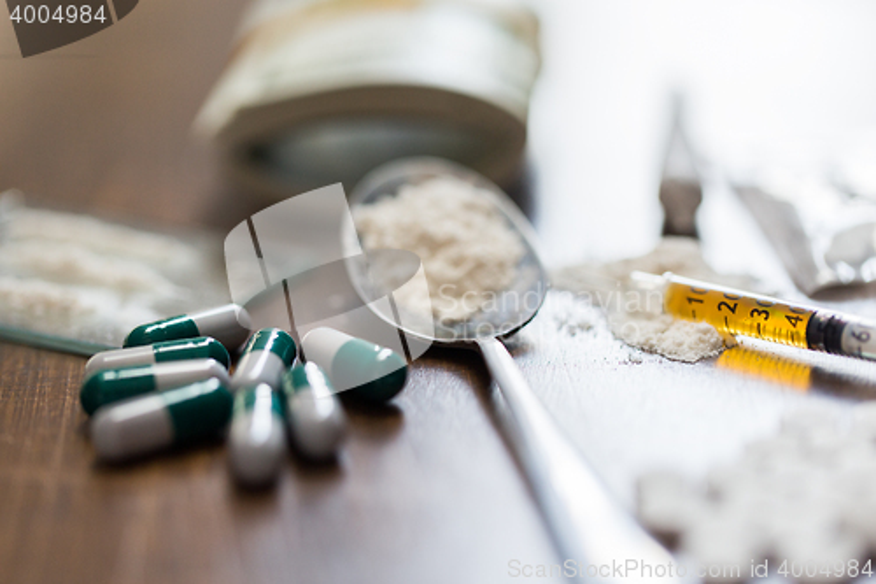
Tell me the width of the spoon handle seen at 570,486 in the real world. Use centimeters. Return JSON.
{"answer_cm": 0.8}

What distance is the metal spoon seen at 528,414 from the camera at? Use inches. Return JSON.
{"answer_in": 5.0}

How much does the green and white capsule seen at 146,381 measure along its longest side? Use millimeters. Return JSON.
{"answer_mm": 21}

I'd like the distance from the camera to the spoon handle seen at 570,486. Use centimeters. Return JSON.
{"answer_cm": 11.6}

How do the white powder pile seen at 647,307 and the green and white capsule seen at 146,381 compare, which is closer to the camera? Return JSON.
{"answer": "green and white capsule"}

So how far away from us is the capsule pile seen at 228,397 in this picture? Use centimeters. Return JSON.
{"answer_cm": 12.9}

